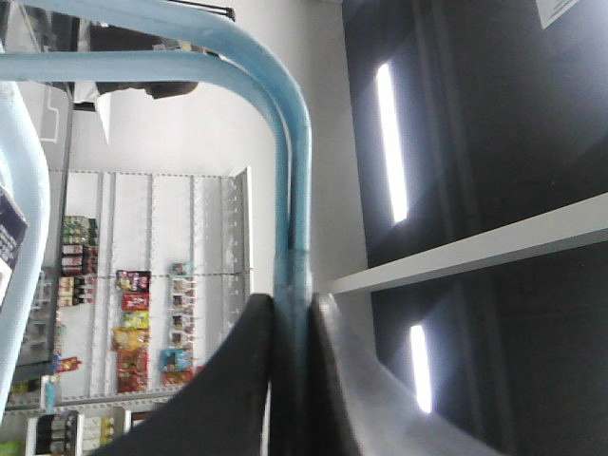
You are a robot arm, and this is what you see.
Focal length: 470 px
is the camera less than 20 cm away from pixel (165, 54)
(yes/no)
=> Yes
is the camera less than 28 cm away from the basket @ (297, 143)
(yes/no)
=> Yes
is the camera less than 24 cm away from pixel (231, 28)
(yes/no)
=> Yes
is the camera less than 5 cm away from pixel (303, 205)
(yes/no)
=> No
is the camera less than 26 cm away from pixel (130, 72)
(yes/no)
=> Yes
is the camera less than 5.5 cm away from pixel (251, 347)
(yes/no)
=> No
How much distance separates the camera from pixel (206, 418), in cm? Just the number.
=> 6.5
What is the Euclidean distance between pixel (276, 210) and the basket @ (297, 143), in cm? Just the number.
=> 2.1
